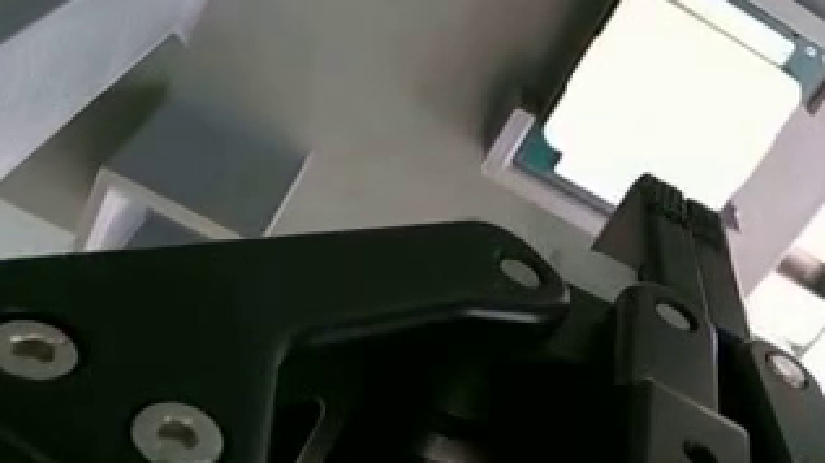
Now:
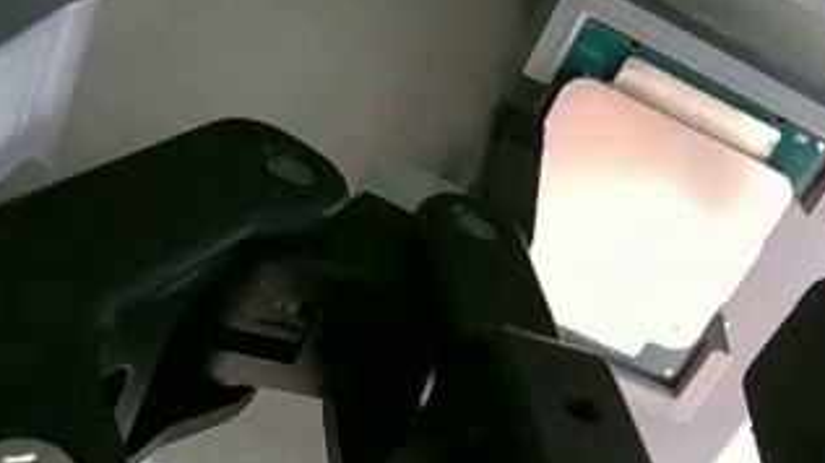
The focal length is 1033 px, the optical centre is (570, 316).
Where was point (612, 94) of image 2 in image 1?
[663, 4]
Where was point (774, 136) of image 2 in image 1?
[789, 48]
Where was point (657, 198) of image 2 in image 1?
[693, 92]
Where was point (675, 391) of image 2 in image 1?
hidden
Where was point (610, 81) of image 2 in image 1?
out of view
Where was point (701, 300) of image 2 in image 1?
[721, 182]
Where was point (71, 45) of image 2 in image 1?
out of view
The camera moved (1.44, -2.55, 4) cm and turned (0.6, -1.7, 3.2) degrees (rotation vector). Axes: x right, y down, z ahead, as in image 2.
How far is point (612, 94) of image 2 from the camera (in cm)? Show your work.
Match in image 1: (663, 4)
Lens distortion: small
With the camera's turn undone = (663, 4) rotated by (-0.6, 1.7, -3.2) degrees = (676, 9)
Shift in y = 9 − 94 = -85 px
Pixels from centre = 9 − 316 = -307 px
Depth = (focal length × move down − pixels from centre × move ahead) / shift = (1033 × (-2.55) − (-307) × 4) / (-85) = (-2634.15 − (-1228)) / (-85) = -1406.15 / (-85) = 16.5 cm
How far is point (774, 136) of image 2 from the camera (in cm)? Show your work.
Match in image 1: (789, 48)
Lens distortion: small
With the camera's turn undone = (789, 48) rotated by (-0.6, 1.7, -3.2) degrees = (805, 45)
Shift in y = 45 − 136 = -91 px
Pixels from centre = 45 − 316 = -271 px
Depth = (focal length × move down − pixels from centre × move ahead) / shift = (1033 × (-2.55) − (-271) × 4) / (-91) = (-2634.15 − (-1084)) / (-91) = -1550.15 / (-91) = 17.0 cm
